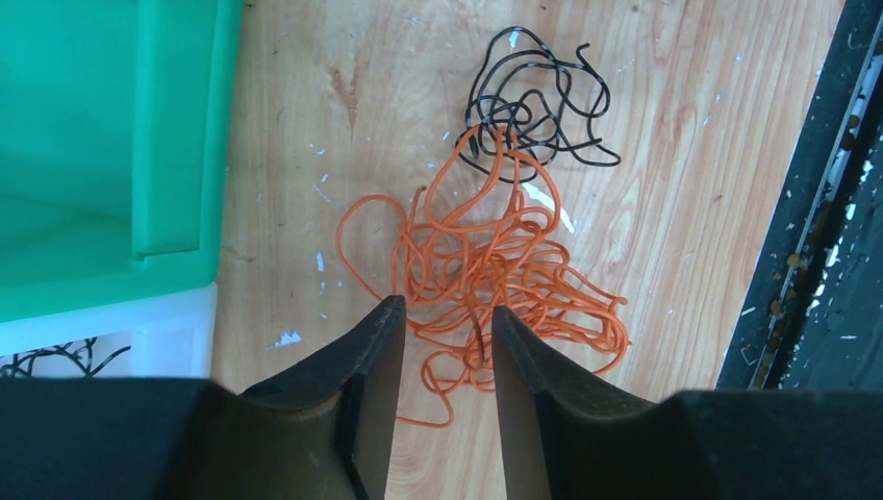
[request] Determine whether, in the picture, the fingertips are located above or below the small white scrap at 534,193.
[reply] The fingertips appear below the small white scrap at 534,193 in the picture.
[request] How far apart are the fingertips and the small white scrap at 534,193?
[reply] 3.1 inches in a straight line.
